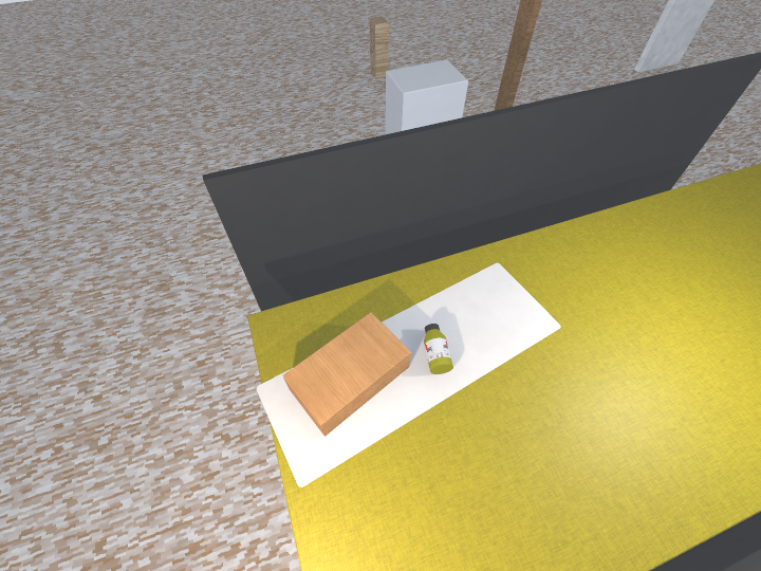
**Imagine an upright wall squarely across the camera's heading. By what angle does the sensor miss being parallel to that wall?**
54°

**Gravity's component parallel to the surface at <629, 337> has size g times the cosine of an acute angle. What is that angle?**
90°

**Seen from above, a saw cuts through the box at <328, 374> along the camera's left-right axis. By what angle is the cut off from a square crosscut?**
49°

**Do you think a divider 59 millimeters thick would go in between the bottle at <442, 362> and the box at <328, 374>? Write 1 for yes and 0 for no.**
0

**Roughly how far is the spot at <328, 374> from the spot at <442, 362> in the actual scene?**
216 millimeters

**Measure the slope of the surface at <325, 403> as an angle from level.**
0°

